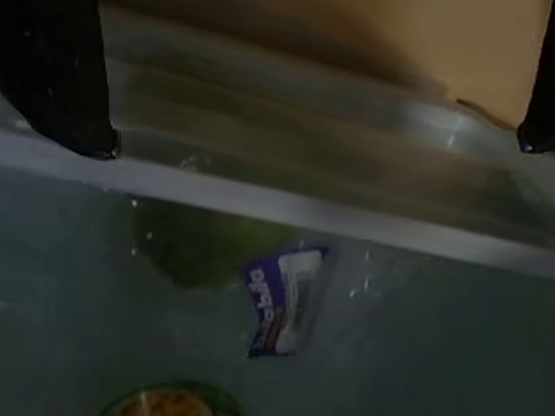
<question>Let me know the depth of the spot at 309,274. [meters]</question>
<answer>0.324m</answer>
<question>Let me know the depth of the spot at 334,293. [meters]</question>
<answer>0.328m</answer>
<question>Let me know the depth of the spot at 88,136. [meters]</question>
<answer>0.100m</answer>
<question>Let me know the depth of the spot at 523,133. [meters]</question>
<answer>0.106m</answer>
<question>Let me know the depth of the spot at 27,59. [meters]</question>
<answer>0.082m</answer>
